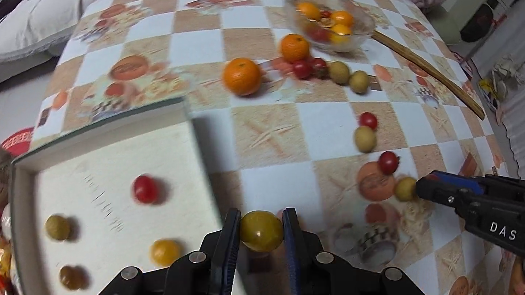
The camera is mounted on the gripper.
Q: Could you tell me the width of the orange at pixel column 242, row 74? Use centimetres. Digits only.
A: 3.7
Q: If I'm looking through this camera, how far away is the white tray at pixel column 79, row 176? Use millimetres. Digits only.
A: 162
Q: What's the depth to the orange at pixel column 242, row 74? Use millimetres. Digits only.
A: 196
